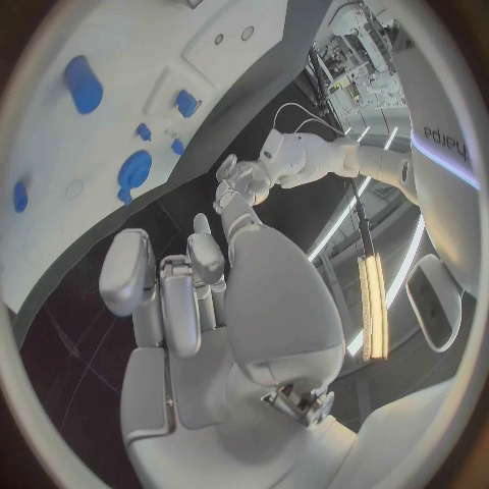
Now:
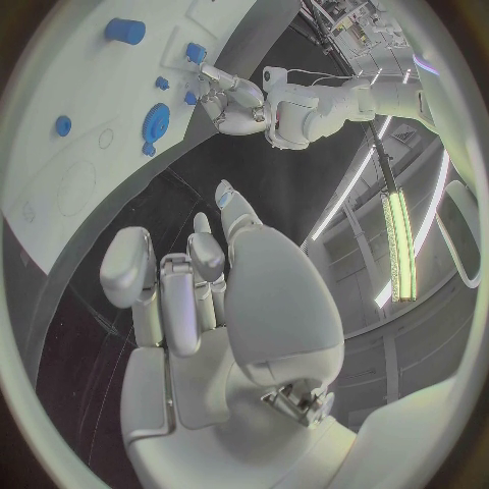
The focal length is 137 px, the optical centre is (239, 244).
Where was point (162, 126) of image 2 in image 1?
[141, 176]
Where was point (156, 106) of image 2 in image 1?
[136, 154]
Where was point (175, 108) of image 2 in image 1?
[158, 156]
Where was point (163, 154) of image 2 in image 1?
[142, 196]
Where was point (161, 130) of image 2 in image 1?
[139, 180]
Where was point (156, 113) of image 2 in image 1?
[135, 162]
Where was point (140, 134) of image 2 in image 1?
[115, 181]
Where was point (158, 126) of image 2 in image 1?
[136, 176]
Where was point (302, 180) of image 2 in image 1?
[282, 230]
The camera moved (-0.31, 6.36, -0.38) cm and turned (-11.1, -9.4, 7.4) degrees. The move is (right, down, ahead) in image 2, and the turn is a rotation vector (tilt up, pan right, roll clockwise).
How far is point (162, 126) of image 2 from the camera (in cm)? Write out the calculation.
In image 1: (141, 176)
Lens distortion: too large to triangulate
Depth ≈ 18.7 cm
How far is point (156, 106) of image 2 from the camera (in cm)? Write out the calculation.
In image 1: (136, 154)
Lens distortion: too large to triangulate
Depth ≈ 15.3 cm
